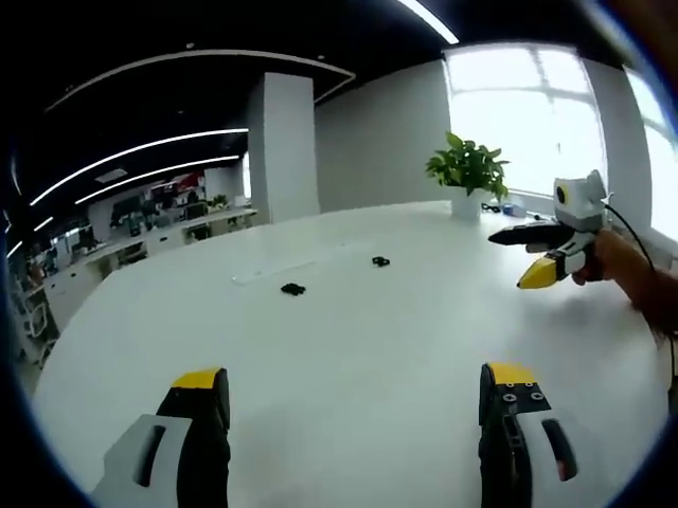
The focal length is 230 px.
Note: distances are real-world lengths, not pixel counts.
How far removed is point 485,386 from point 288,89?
10.129 feet

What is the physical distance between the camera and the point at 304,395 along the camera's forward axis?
0.452 ft

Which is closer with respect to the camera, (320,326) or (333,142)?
(320,326)

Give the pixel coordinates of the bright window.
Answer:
[524, 127]

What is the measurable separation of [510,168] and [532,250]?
6.895 feet

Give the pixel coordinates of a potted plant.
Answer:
(466, 179)

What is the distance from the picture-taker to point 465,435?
0.092 m

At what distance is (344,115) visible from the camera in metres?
2.796

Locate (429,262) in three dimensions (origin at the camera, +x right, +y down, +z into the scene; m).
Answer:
(0.136, -0.005, 0.364)

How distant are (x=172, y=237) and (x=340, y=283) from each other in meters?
2.068

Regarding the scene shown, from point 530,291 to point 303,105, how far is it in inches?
118.08

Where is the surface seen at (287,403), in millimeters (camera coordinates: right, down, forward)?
(-43, 95, 130)

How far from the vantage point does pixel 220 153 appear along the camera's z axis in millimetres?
4562

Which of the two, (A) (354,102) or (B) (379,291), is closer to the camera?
(B) (379,291)

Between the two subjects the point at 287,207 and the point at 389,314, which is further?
the point at 287,207

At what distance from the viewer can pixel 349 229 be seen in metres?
0.655

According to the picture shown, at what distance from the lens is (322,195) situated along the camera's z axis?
3688mm

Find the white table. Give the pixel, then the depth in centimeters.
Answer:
[350, 349], 18.3 centimeters

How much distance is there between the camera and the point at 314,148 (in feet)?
8.411

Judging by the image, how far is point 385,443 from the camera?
0.323ft
